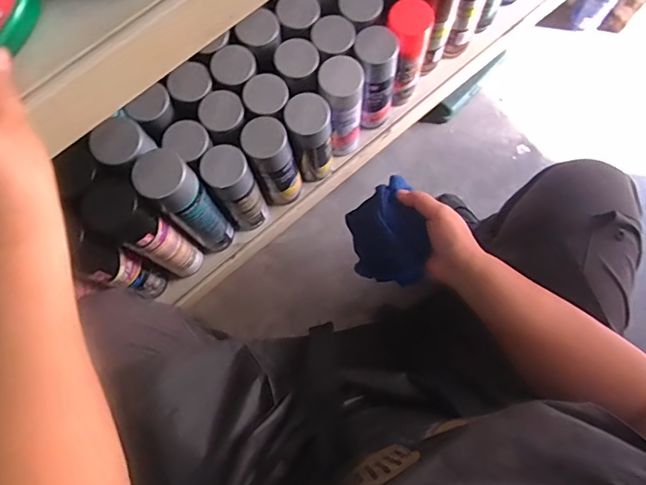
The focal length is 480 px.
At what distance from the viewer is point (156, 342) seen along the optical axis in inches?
20.50

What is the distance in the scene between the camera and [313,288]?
94.8 cm

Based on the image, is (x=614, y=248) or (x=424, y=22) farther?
(x=424, y=22)

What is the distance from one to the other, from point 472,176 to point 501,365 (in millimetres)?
637

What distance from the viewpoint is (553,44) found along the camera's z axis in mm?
1118

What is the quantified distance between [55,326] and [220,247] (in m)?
0.544

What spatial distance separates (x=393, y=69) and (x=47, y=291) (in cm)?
59.5

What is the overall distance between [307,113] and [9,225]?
1.526 ft

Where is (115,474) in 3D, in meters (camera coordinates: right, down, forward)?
(-0.122, 0.137, 0.286)

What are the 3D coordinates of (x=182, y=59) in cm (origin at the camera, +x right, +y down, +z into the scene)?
(-10.1, -13.1, 34.8)

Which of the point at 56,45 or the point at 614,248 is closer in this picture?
the point at 56,45

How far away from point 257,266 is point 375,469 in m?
0.642

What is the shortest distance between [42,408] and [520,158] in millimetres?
973

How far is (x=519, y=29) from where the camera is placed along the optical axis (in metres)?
1.112

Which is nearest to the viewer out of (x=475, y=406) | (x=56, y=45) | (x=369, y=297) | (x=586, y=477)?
(x=586, y=477)

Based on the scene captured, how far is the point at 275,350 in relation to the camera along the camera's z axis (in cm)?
58.3

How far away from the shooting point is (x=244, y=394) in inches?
19.73

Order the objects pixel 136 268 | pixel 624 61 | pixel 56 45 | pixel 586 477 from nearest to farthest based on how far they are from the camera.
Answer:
pixel 586 477 < pixel 56 45 < pixel 136 268 < pixel 624 61

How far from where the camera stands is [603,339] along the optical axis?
1.409ft

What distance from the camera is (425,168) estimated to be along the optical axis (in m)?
1.041

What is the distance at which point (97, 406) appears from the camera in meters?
0.292

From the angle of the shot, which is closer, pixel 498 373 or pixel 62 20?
pixel 62 20

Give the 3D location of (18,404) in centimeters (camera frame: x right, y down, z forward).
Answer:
(-15.7, 8.4, 25.1)
